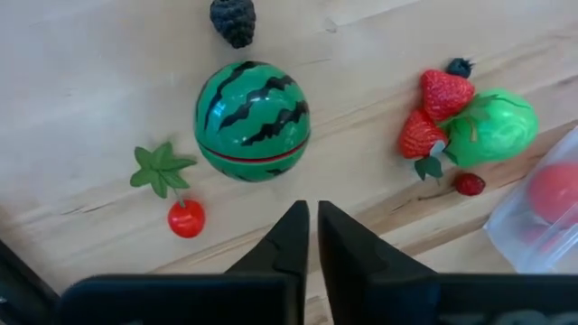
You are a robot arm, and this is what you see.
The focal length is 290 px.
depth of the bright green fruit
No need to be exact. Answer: 19 centimetres
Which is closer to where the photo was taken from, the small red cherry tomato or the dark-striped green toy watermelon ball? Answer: The dark-striped green toy watermelon ball
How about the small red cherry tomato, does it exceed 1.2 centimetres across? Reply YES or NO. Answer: YES
